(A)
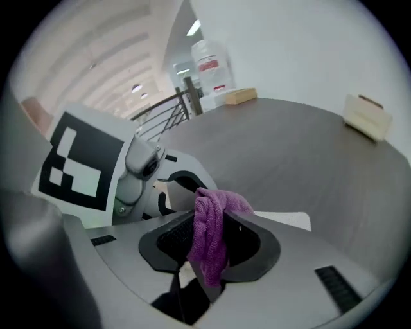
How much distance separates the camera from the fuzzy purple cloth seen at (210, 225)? Approx. 8.8 cm.
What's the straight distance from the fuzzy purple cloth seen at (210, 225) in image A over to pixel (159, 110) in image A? Approx. 245.2 cm.
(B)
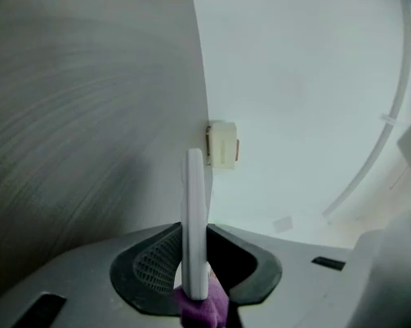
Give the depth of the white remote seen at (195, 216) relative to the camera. Approx. 10.0 cm.
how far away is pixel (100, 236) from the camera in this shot Approx. 5.8 cm.
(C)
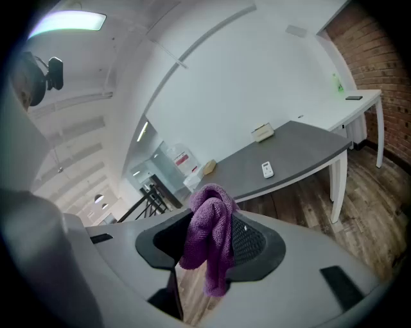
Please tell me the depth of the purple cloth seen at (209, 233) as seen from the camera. Approx. 8.4 cm.
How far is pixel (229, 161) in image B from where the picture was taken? Approx. 56.2 cm.
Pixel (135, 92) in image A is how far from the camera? Approx. 291.4 cm.
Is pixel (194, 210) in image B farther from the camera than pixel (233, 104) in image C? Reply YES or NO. NO.
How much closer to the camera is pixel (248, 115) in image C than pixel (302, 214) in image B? 18.9 cm.
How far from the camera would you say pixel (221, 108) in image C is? Approx. 97.2 cm.
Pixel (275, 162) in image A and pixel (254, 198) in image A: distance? Approx. 9.7 cm.
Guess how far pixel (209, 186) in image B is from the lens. Approx. 70.9 cm.
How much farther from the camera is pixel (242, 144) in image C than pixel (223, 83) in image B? 60.9 cm.
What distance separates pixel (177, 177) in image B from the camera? Approx. 20.7 cm.
